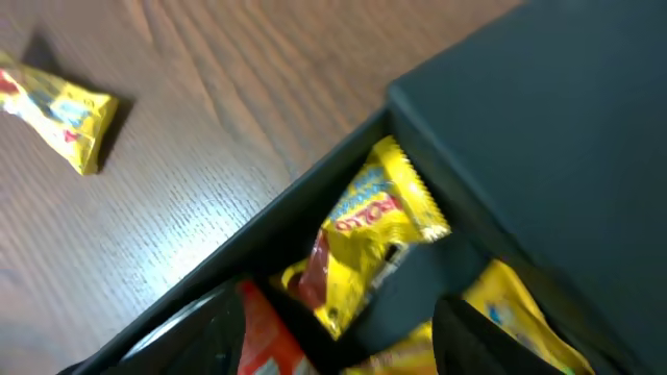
Prompt: How much distance separates the camera from the yellow snack packet at (386, 217)?
Response: Around 15.8 cm

Prompt: In this wrist-cam shot, is the yellow snack packet at (386, 217) on the left or the right side of the fingers?
Response: Right

